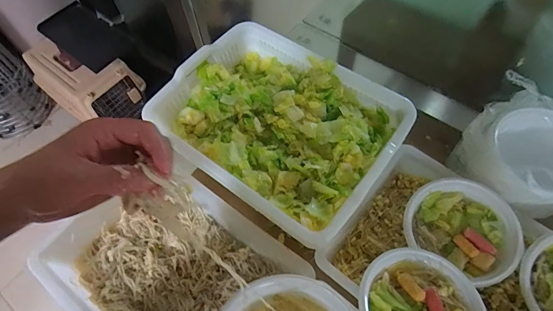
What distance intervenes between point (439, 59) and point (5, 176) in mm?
1032

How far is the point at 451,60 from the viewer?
3.203 feet

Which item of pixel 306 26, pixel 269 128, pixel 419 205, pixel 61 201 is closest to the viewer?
pixel 61 201

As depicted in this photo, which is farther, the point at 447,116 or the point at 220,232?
the point at 447,116

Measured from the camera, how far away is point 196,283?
2.015 ft

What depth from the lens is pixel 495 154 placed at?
558mm

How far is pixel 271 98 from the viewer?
0.68m

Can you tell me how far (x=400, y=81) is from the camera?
107.8 cm

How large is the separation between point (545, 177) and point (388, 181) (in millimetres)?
243

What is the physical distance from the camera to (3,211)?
0.26m

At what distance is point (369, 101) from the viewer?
2.234 feet

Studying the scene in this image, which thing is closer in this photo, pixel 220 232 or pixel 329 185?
pixel 329 185

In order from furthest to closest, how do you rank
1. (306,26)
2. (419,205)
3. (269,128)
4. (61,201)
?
(306,26) > (269,128) > (419,205) > (61,201)

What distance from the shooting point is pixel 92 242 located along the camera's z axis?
2.209 feet

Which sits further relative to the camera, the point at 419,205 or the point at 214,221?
the point at 214,221

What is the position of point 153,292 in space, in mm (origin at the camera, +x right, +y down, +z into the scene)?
(-216, 240, 607)

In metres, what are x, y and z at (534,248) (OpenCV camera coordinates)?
(0.387, 0.139, 0.520)

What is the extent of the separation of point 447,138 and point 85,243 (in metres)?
0.79

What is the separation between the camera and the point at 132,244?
0.66 m

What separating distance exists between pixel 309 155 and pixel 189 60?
1.061 feet

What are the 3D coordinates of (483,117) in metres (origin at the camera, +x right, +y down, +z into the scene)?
(0.372, -0.068, 0.623)

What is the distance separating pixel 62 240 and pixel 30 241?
0.216 feet

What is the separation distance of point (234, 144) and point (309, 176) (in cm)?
14.3
